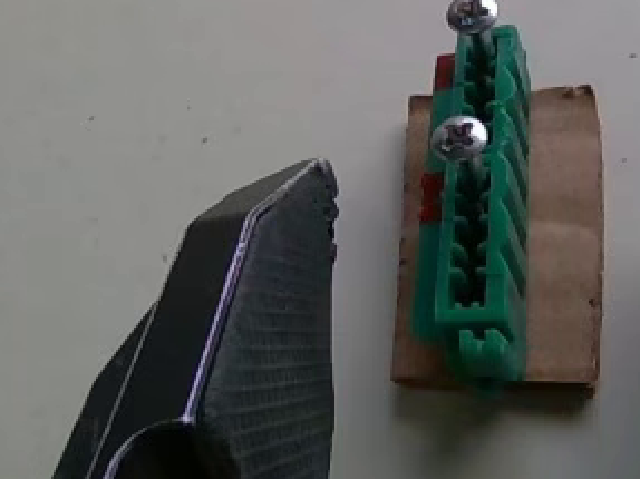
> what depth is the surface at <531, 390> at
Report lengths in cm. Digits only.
11.2
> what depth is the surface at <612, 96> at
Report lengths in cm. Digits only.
12.7
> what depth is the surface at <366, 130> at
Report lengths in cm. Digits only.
13.9
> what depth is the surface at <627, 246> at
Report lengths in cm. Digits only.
11.7
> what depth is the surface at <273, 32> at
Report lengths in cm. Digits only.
15.5
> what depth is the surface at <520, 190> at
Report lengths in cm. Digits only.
11.0
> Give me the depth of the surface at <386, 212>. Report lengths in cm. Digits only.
13.2
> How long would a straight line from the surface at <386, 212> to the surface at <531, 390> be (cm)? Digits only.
3.5
